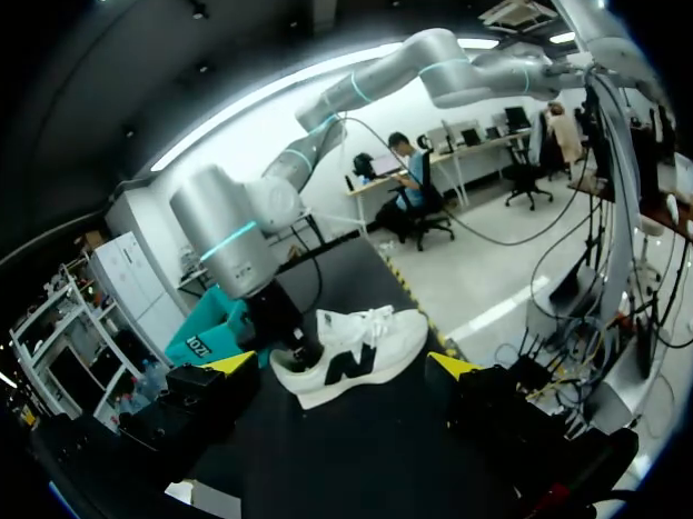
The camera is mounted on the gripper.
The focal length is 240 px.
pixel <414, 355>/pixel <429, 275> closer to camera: pixel <414, 355>
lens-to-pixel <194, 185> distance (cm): 24
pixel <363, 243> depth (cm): 102
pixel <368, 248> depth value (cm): 94
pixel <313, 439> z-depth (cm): 30
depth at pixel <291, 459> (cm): 27
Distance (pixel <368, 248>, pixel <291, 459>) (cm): 78
